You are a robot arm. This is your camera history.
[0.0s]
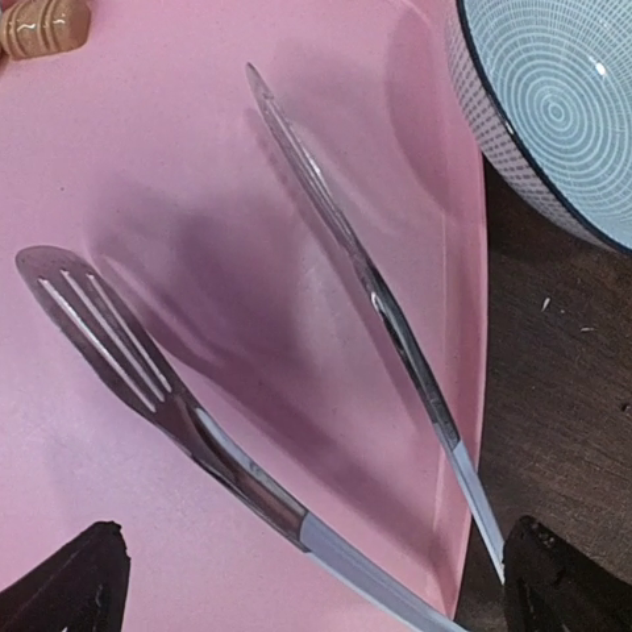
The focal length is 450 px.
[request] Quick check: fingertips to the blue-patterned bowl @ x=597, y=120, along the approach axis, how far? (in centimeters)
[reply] Looks like 7.8cm.
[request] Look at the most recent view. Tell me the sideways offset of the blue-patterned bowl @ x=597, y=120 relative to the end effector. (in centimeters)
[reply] 10.0cm right, approximately.
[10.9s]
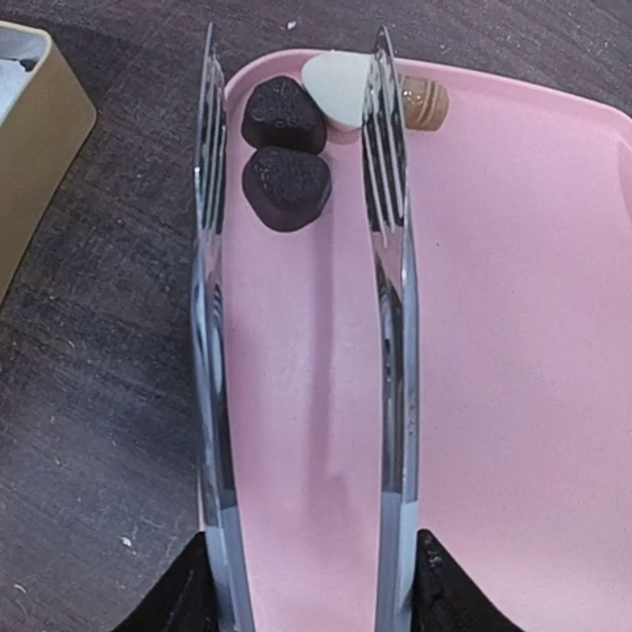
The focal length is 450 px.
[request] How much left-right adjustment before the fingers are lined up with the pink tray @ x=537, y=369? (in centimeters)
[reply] Close to 9.2cm right.
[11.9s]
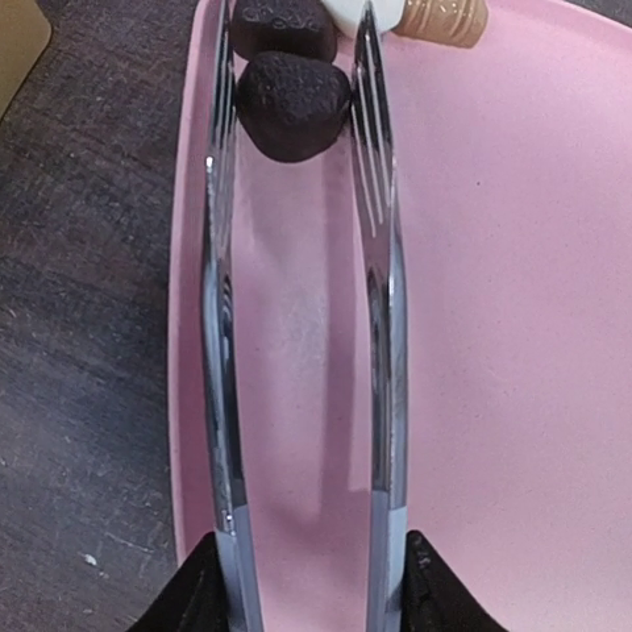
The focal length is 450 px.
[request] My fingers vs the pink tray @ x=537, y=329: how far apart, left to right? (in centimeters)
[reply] 7.0cm right.
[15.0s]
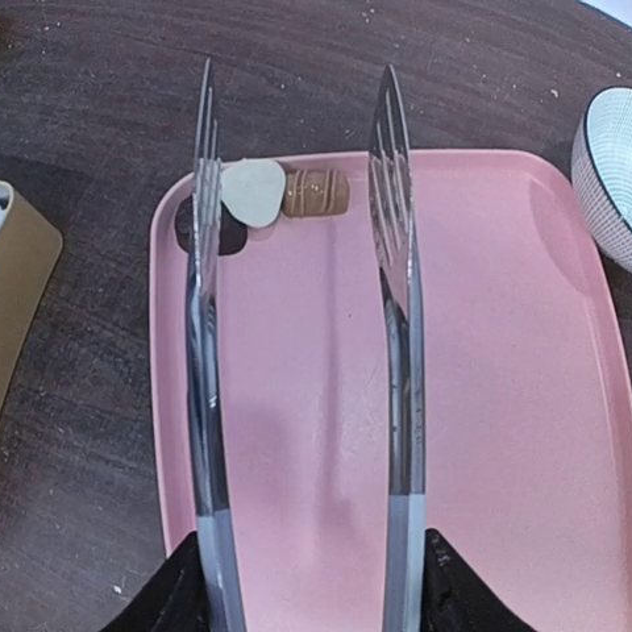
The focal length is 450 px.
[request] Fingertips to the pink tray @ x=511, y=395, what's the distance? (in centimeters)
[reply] Roughly 13.4cm.
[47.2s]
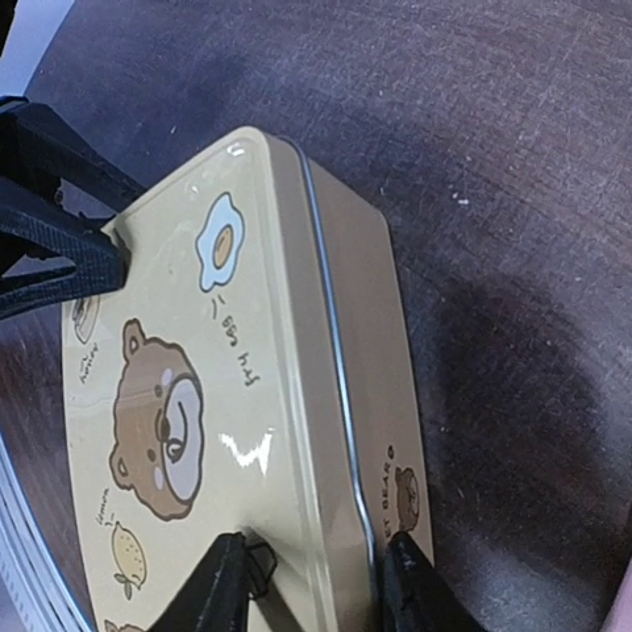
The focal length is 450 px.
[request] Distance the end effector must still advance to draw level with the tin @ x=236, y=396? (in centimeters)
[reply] Approx. 1.7cm.
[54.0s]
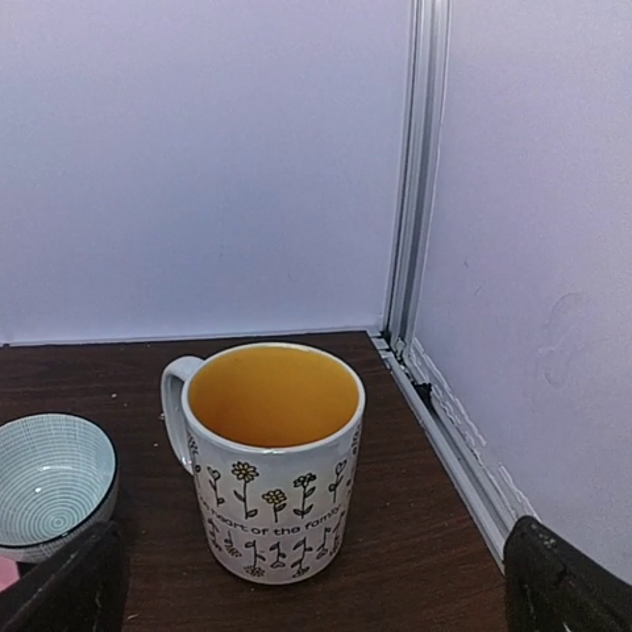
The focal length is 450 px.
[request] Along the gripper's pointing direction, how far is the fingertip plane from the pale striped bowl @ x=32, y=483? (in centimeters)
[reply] I'd say 12.1cm.
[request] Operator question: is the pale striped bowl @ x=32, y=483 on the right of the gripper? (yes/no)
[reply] no
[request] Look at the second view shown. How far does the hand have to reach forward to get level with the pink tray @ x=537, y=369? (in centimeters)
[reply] Approx. 7.9cm.
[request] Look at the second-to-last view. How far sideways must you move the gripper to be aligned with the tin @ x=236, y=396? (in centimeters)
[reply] Just about 1.7cm left.
